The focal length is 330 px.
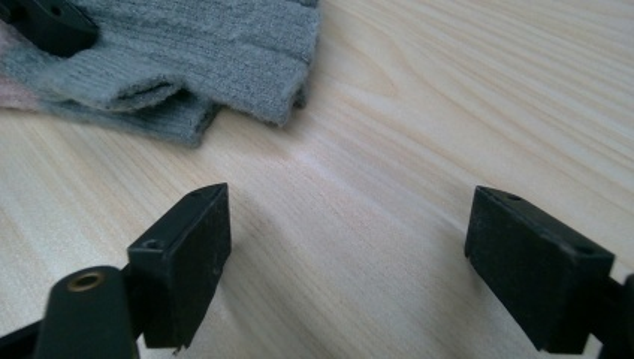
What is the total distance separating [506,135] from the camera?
0.124m

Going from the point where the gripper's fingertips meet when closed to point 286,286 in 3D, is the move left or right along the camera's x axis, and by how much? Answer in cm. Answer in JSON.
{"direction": "left", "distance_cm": 1.8}

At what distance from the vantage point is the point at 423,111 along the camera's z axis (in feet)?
0.427

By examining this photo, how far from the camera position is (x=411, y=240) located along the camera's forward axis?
105mm

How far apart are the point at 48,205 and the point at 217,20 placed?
3.61 inches

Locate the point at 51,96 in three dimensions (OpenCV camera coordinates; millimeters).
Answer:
(-101, -32, 123)

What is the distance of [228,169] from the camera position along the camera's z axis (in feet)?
0.385

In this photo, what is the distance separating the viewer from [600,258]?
5.8 centimetres

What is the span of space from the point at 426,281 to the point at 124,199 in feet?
0.340

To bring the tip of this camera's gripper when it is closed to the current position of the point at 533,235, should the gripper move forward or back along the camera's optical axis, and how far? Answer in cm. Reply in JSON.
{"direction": "back", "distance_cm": 4.5}

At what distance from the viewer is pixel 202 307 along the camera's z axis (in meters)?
0.070

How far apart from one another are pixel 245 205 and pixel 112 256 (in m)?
0.044

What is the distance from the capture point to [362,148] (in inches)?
4.78

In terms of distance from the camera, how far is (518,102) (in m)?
0.132

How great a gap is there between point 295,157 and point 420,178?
0.150 ft

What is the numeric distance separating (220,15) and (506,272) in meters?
0.132

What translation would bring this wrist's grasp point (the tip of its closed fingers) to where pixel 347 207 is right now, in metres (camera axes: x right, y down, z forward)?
(0.002, 0.003, -0.002)

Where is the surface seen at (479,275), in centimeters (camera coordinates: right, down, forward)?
(5.0, 3.0, 9.9)

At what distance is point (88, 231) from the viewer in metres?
0.107

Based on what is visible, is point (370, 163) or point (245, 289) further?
point (370, 163)

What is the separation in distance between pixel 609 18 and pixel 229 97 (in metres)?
0.185

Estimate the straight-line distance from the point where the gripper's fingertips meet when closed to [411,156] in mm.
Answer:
31

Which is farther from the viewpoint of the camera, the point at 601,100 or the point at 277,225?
the point at 601,100

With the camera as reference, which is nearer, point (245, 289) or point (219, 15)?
point (245, 289)

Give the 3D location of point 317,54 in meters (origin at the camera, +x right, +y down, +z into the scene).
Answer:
(0.001, -0.056, 0.146)
